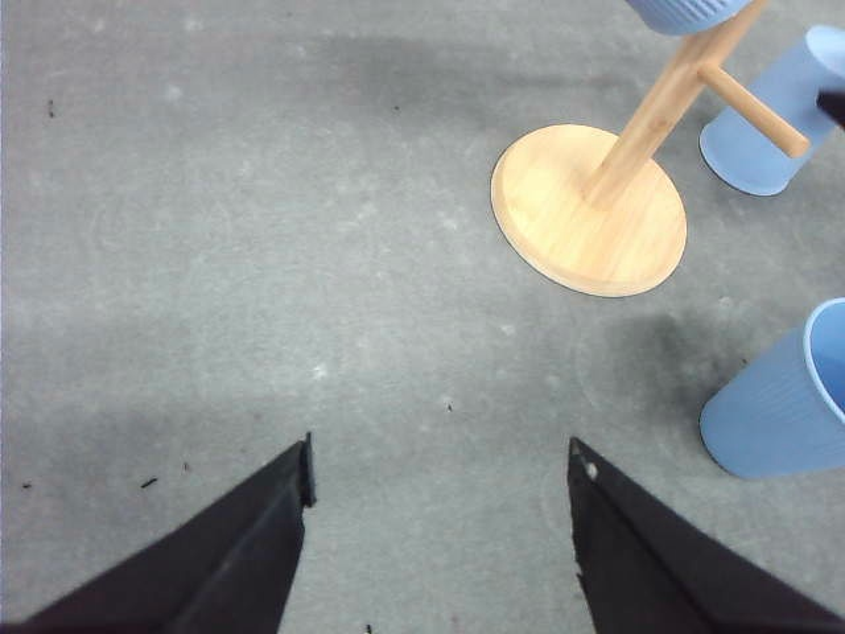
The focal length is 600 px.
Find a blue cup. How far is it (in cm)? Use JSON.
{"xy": [737, 152], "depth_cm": 48.8}
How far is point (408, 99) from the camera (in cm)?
47.3
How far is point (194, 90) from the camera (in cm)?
43.2
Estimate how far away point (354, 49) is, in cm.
48.6
